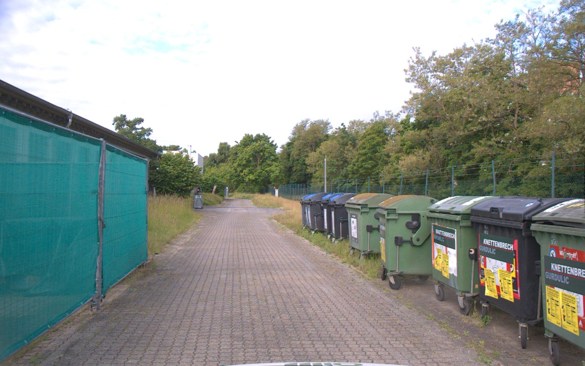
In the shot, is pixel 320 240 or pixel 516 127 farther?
pixel 516 127

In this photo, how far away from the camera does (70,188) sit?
15.7ft

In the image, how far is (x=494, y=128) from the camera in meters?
42.9

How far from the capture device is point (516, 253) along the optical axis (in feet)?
16.5

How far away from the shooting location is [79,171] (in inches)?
204

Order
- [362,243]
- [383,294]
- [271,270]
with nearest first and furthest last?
1. [383,294]
2. [271,270]
3. [362,243]

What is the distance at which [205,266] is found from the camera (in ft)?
32.6

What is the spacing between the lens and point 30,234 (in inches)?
159

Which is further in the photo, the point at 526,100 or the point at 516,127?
the point at 516,127

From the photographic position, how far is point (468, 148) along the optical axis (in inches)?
1795

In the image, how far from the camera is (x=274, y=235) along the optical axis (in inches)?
706

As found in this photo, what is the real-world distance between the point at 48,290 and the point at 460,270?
185 inches

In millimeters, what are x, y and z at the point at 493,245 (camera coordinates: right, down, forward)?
(2195, 697, 5498)

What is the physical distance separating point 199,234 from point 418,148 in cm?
3529

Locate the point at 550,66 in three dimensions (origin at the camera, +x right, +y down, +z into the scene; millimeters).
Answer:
(16078, -6897, 31263)

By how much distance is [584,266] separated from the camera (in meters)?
3.94

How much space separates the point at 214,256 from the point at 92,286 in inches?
228

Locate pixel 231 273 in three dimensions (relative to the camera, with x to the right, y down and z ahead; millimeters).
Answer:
(-1196, 1604, 8912)

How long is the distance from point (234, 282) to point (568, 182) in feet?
102

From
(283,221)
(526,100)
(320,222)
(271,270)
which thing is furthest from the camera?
(526,100)

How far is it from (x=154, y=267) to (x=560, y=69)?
34.8 metres

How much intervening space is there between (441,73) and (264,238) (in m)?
35.6

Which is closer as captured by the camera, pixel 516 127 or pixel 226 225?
pixel 226 225
